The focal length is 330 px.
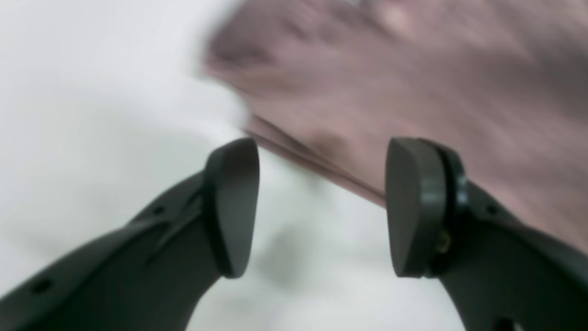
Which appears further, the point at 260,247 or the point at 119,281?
the point at 260,247

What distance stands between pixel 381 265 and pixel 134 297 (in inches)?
5.10

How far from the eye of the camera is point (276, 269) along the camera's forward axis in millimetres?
180

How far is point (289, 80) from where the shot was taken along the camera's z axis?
0.187m

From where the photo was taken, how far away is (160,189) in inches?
7.81

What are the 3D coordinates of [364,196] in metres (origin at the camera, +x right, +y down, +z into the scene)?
(0.039, 0.017, 0.174)

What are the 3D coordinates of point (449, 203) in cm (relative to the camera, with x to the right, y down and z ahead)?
(3.8, 0.9, 7.5)

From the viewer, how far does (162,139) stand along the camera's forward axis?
20.0 centimetres

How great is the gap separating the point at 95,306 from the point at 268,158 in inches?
5.22

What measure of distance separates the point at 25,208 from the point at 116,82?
0.323 feet

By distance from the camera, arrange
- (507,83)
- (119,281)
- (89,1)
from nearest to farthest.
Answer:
(119,281), (507,83), (89,1)

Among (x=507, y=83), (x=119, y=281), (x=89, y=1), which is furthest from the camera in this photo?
(x=89, y=1)

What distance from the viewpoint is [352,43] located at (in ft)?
0.591

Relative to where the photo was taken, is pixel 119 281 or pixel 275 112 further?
pixel 275 112

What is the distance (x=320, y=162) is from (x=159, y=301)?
4.68 inches

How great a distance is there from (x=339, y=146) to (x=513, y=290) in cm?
12.6

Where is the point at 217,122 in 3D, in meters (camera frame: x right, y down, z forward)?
(-0.042, -0.024, 0.193)

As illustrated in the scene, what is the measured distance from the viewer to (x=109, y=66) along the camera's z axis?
0.212 m

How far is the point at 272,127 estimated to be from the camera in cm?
18.7

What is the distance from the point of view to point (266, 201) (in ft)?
0.609

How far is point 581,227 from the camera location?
0.149m

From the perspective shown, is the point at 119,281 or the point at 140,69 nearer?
the point at 119,281

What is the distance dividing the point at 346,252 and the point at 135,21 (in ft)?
0.605
